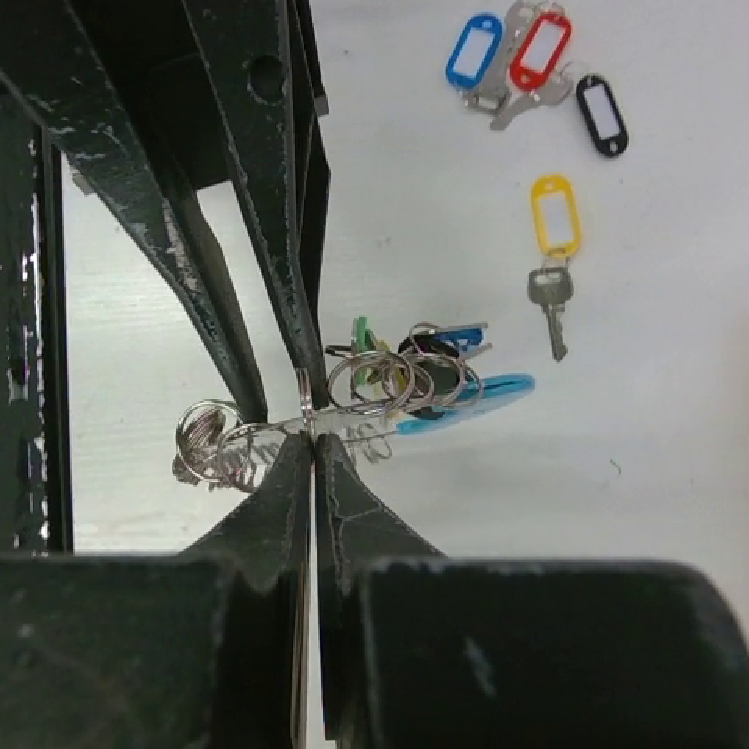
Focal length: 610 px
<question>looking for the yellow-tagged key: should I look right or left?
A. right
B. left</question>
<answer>A.</answer>
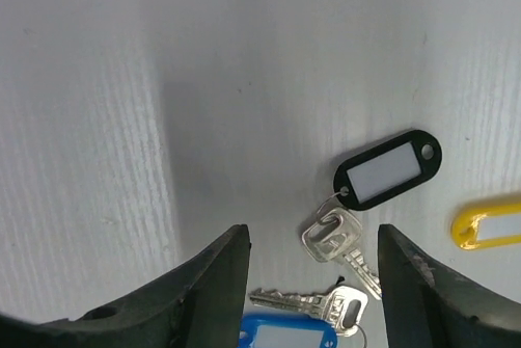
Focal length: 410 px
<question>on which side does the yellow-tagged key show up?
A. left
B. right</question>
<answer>B.</answer>
